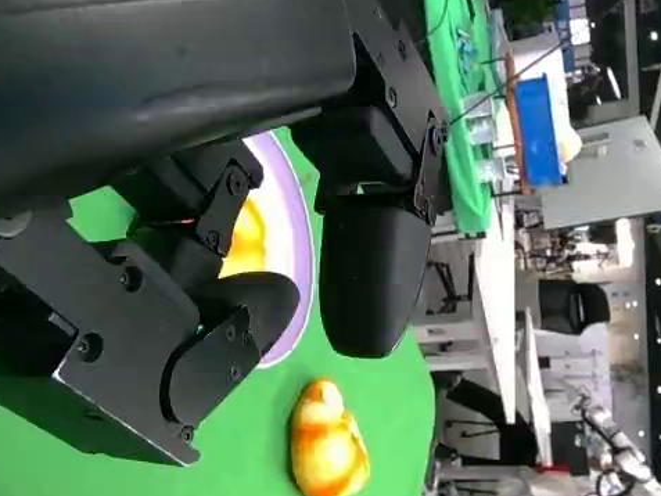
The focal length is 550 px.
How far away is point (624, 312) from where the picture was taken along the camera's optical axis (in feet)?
14.197

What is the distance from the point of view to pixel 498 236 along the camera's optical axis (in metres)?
1.470

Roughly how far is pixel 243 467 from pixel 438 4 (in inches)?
33.71

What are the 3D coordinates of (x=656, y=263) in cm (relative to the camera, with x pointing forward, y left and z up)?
(426.8, -265.5, -13.2)

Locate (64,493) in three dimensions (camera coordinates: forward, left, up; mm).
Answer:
(265, 125, -116)

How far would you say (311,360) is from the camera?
0.514 meters

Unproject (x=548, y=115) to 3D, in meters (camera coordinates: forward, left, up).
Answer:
(1.096, -0.449, 0.275)

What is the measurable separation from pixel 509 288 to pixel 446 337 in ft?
1.301

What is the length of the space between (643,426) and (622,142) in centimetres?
382.5

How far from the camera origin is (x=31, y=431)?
0.254 metres

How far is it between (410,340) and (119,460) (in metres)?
0.573

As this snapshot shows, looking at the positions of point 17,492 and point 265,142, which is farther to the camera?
point 265,142

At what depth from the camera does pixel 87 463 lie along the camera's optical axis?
0.916 ft

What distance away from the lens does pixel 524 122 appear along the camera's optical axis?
3.666ft

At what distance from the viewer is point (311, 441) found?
0.446m

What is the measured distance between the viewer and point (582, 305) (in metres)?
3.211

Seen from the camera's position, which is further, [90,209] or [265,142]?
[265,142]

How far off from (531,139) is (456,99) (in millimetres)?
217

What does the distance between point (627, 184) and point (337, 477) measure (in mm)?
1300

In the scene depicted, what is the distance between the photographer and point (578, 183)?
1.460m
